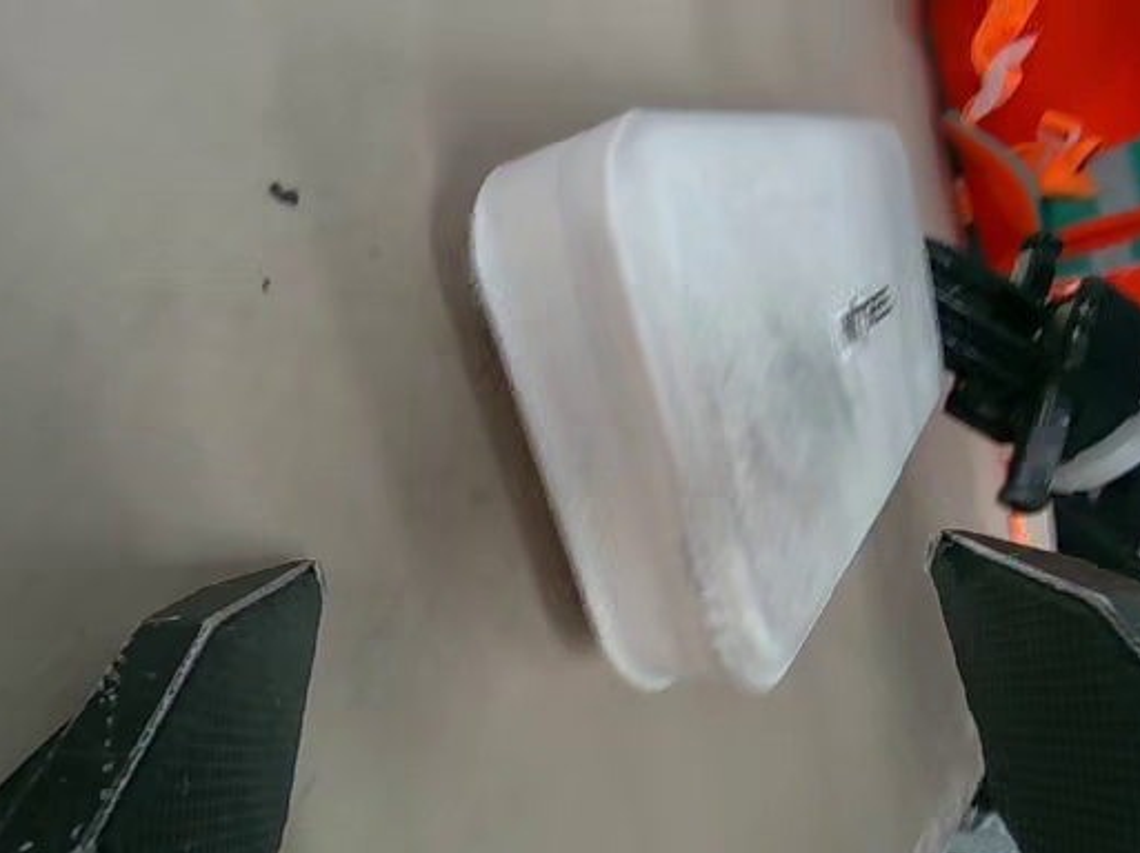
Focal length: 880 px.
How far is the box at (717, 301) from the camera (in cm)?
13.4
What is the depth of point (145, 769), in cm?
6.2
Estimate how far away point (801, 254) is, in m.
0.152
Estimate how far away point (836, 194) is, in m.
0.172
